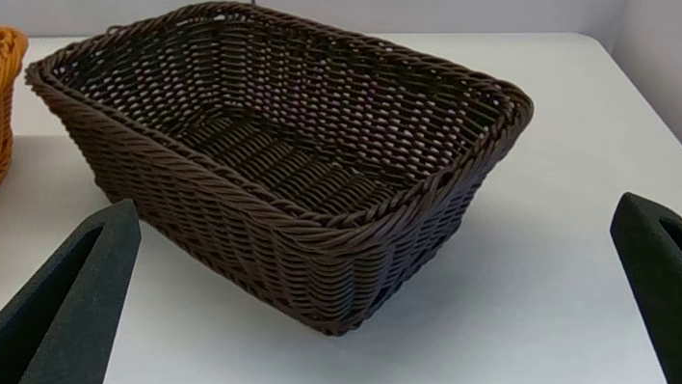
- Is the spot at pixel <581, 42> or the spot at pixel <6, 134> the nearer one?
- The spot at pixel <6, 134>.
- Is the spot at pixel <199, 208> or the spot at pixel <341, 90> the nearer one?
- The spot at pixel <199, 208>.
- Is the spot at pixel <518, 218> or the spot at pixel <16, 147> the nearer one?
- The spot at pixel <518, 218>.
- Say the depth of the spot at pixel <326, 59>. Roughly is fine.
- Approximately 19 inches.
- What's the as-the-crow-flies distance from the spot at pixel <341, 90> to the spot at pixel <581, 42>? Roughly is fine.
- Approximately 14 inches.
